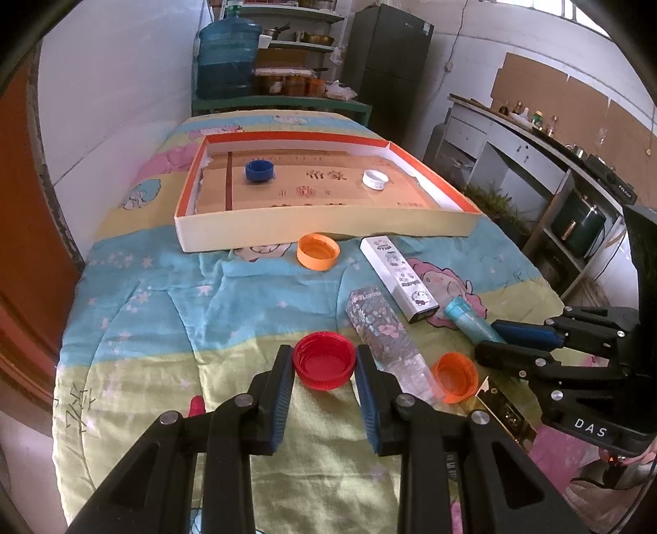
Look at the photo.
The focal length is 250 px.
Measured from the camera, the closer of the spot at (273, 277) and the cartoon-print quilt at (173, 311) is the cartoon-print quilt at (173, 311).
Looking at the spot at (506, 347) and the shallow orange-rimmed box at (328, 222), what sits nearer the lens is the spot at (506, 347).
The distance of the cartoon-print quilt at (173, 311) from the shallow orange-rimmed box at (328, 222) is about 13 cm.
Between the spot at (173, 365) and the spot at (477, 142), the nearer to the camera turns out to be the spot at (173, 365).
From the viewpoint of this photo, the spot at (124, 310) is 13 cm away.
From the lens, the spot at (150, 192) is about 22 cm away.
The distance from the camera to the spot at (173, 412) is 6 cm.
